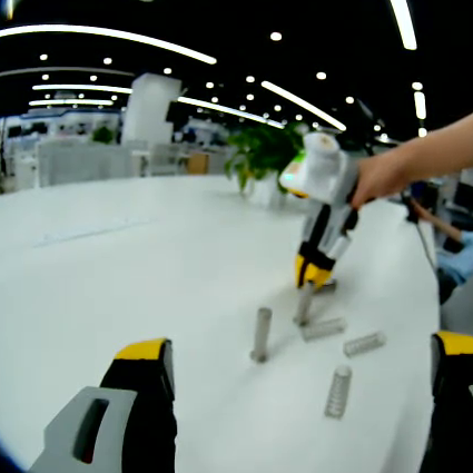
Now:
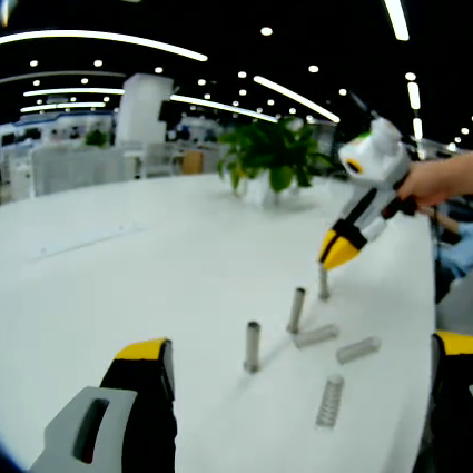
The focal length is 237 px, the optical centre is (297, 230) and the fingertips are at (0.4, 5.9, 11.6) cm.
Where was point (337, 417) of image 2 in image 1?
[345, 408]
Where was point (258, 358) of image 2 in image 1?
[266, 348]
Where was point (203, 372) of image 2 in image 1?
[208, 361]
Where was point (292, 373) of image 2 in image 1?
[299, 365]
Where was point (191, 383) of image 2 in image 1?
[197, 373]
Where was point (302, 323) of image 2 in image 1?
[309, 315]
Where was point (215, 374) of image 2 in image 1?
[221, 364]
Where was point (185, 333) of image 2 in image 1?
[188, 327]
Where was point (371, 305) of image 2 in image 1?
[377, 301]
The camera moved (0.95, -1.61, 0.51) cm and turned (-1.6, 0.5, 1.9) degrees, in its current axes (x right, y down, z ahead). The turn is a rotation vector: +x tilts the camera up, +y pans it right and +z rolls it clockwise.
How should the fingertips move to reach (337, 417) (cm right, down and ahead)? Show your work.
Same point in image 1: (345, 408)
Lens distortion: too large to triangulate
Depth ≈ 15.4 cm
Right of the camera ≈ 3.4 cm
Down from the camera ≈ 16.1 cm
Offset = (right, down, depth) - fingertips = (3.4, 16.1, 15.4) - (0.4, 5.9, 11.6) = (3.0, 10.2, 3.8) cm
Between the fingers? no
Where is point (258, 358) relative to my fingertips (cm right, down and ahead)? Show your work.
Same point in image 1: (266, 348)
Lens distortion: too large to triangulate
Depth ≈ 19.3 cm
Right of the camera ≈ -3.6 cm
Down from the camera ≈ 11.9 cm
Offset = (right, down, depth) - fingertips = (-3.6, 11.9, 19.3) - (0.4, 5.9, 11.6) = (-4.0, 6.0, 7.7) cm
Between the fingers? no
